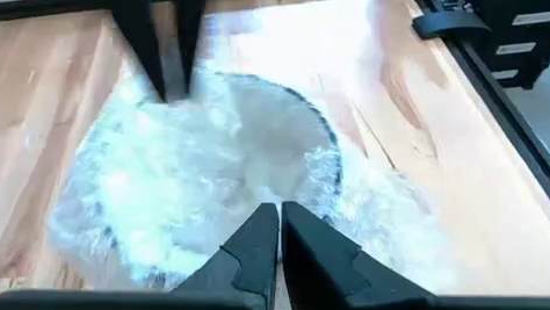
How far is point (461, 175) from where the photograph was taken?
0.25 metres

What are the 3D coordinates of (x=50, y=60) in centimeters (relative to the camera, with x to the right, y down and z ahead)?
(-21.9, -9.2, 34.8)

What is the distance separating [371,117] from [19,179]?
266mm

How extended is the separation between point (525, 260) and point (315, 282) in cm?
20.1

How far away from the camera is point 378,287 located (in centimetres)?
6.1

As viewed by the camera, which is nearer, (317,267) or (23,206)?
(317,267)

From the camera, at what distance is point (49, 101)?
1.018ft

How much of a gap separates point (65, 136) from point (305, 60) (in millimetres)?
211

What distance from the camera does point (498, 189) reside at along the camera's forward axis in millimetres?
246

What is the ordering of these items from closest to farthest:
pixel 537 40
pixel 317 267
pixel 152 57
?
pixel 317 267
pixel 152 57
pixel 537 40

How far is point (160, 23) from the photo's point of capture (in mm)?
93

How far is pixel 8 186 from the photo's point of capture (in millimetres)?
257

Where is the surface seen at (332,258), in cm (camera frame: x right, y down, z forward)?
(1.1, 1.9, 7.1)

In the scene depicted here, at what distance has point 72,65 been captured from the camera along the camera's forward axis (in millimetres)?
342

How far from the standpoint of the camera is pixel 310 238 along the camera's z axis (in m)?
0.08

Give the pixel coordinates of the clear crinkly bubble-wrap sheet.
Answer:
(197, 178)

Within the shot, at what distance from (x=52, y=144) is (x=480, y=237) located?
30.4 cm

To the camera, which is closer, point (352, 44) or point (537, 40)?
point (352, 44)
